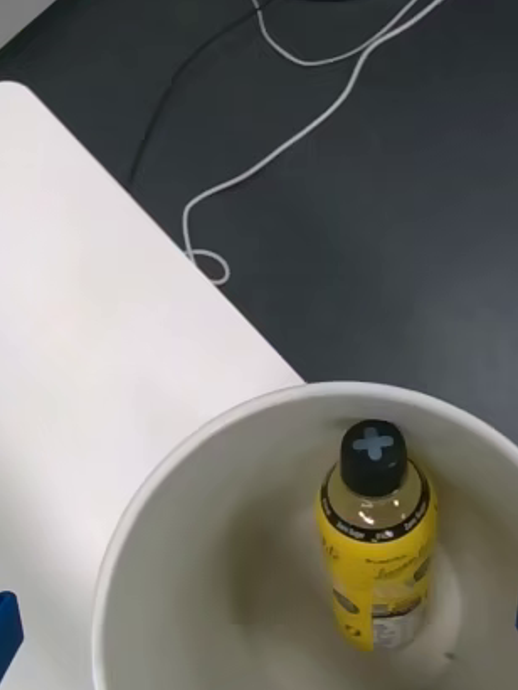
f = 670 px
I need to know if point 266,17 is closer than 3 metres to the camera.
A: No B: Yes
B
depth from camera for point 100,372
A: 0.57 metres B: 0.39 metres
A
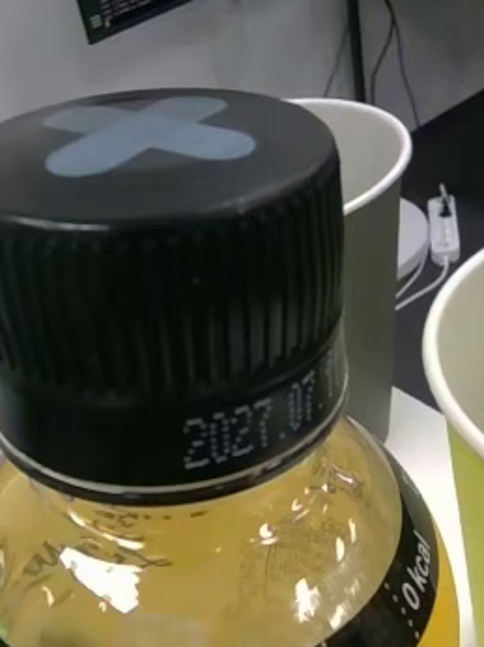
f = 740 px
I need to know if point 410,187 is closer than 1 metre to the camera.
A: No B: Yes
A
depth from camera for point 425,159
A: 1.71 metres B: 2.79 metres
B
